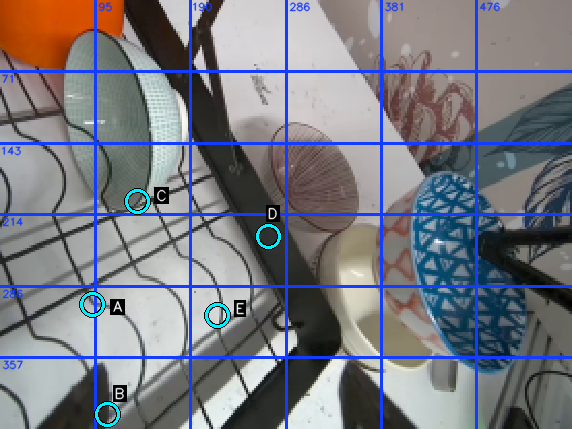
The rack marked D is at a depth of 0.27 metres.
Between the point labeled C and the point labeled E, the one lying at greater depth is the point labeled E.
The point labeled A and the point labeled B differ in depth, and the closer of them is the point labeled B.
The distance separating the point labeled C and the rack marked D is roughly 0.12 metres.
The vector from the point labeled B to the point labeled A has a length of 0.13 metres.
